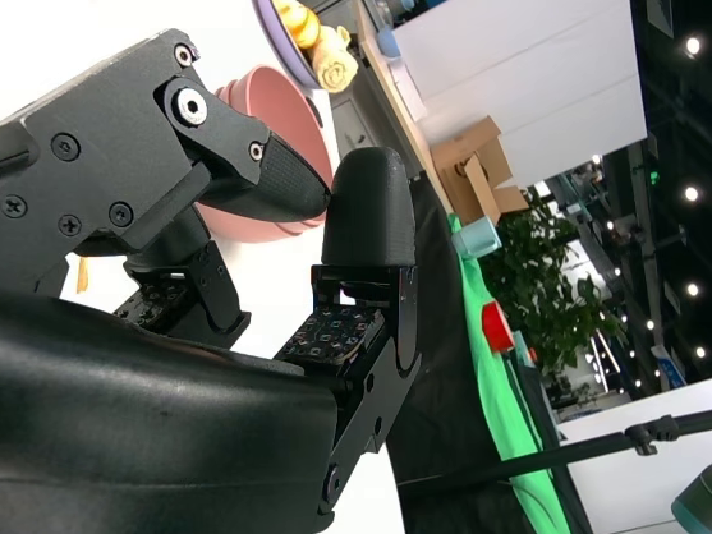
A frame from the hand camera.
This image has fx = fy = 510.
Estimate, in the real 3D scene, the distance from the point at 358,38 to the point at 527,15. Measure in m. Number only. 0.70
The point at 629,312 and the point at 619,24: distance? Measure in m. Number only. 3.08
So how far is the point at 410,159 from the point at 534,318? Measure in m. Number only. 1.85
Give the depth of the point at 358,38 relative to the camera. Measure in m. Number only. 1.83
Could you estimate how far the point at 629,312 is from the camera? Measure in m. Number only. 4.42
